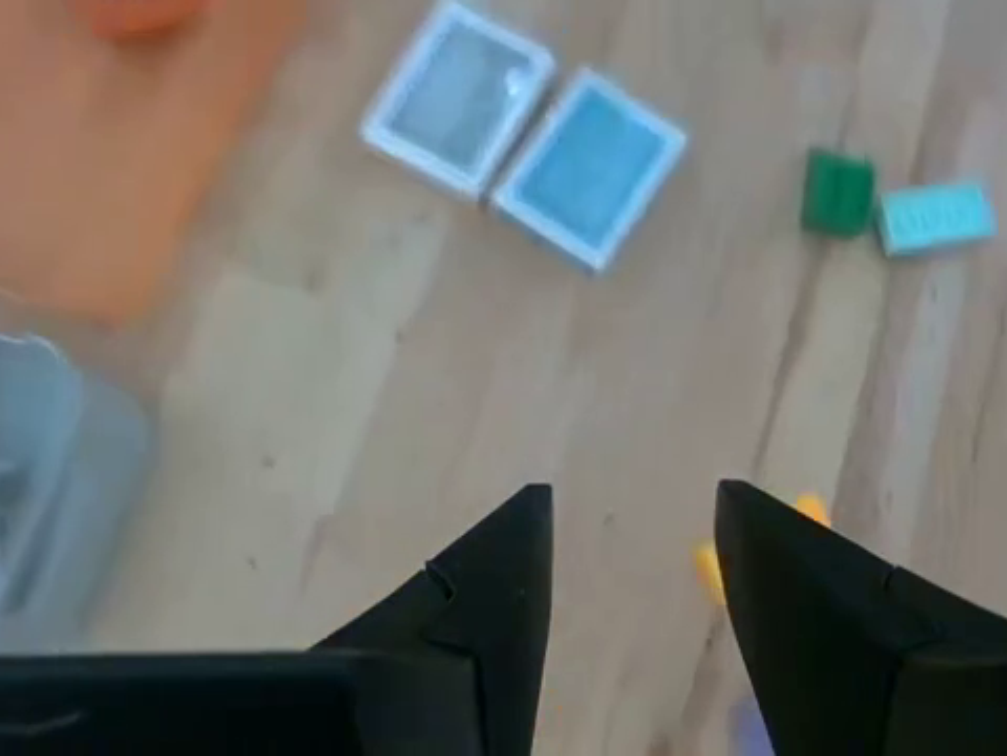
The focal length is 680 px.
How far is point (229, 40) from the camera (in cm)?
34.5
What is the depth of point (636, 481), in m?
0.34
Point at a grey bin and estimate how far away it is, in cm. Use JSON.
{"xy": [28, 408], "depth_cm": 28.9}
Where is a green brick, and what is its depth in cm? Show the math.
Pixel: (840, 179)
Endpoints: (834, 236), (844, 157)
Size in the image = √((844 − 834)² + (236 − 157)²) = 80 px
Physical size ≈ 4.3 cm
Depth = focal length × physical size / size in the image = 680 × 4.3 / 80 = 36.5 cm
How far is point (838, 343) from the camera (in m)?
0.36
